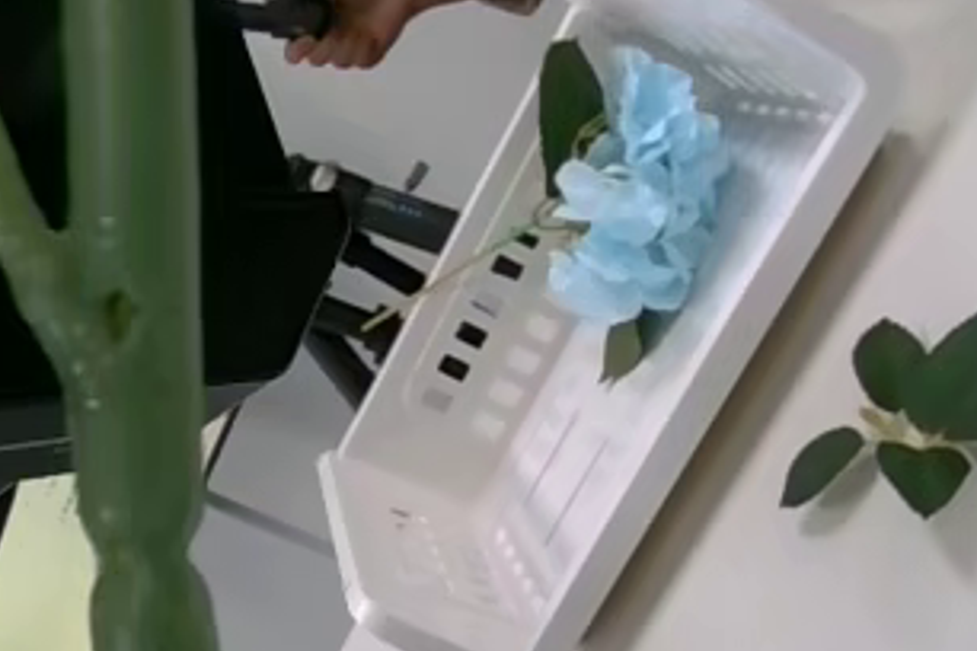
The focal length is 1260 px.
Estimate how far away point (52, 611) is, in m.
1.99
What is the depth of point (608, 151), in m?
0.71
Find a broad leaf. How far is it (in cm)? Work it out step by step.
Location: (815, 467)
Opposite edges: (782, 504), (854, 431)
Span in pixels = sqrt((854 - 782)**2 + (504 - 431)**2) = 103 px
Real span ~ 4.2 cm
Depth = focal length * real span / span in pixels = 1260 * 4.2 / 103 = 51.4 cm
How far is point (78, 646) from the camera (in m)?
2.00
